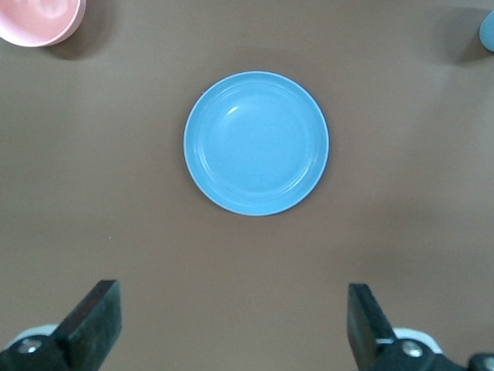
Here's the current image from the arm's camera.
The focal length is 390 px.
- Q: how far are the fingertips from the blue plate @ (x=256, y=142)?
- About 39.8 cm
